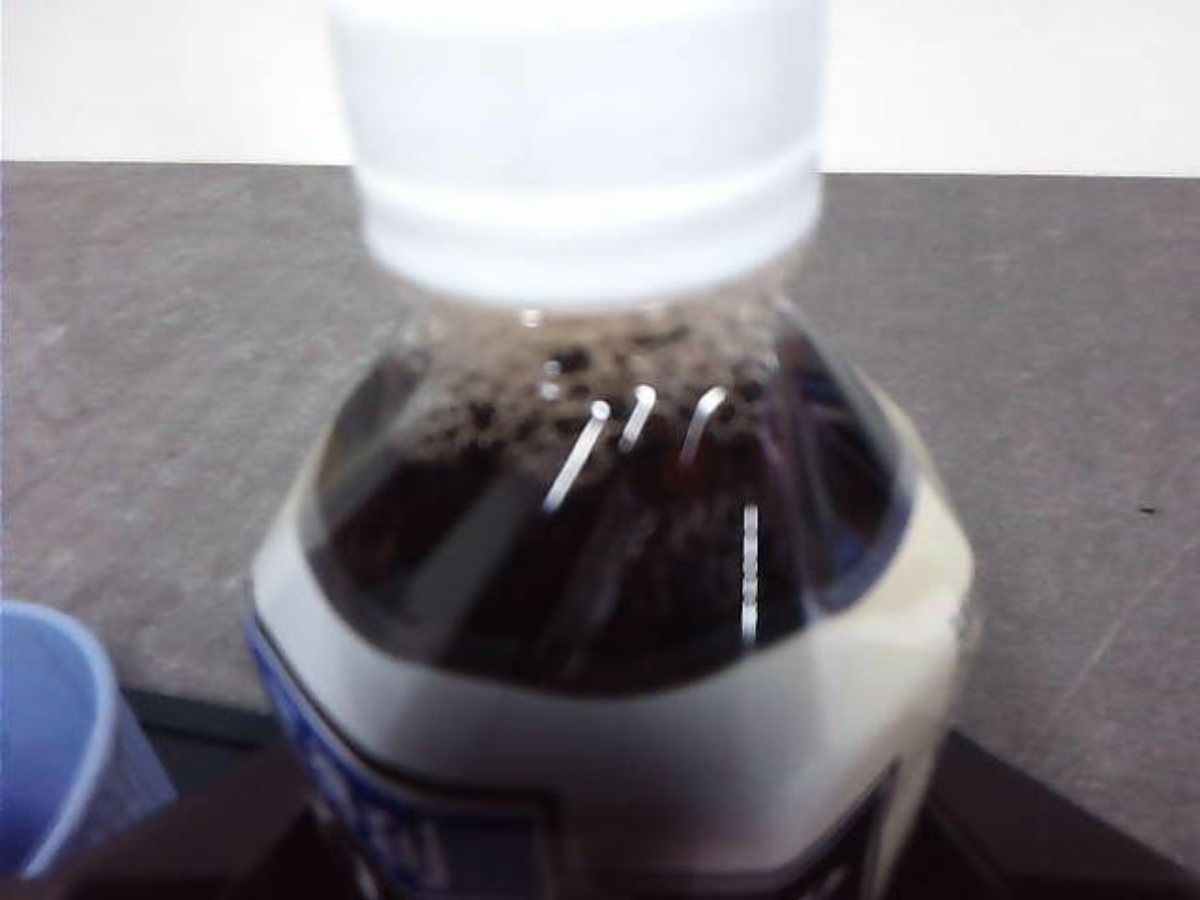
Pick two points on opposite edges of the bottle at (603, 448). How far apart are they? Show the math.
True span ≈ 25.2 cm
Edge pixels: (316, 447), (924, 450)
Span in the image = sqrt((924 - 316)^2 + (450 - 447)^2) = 608 px
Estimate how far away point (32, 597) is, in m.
0.310
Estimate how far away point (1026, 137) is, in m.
0.497
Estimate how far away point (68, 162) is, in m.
0.647
